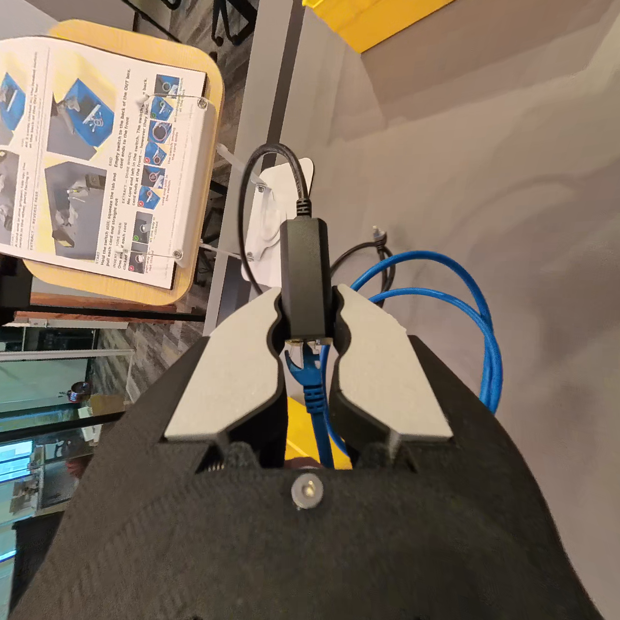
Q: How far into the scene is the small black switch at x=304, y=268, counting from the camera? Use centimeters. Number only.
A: 10.6
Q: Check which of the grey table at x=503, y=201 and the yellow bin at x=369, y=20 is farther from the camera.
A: yellow bin
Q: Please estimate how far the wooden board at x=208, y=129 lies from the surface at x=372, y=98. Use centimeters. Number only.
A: 22.8
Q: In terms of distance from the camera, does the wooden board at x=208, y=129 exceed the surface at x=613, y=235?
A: Yep.
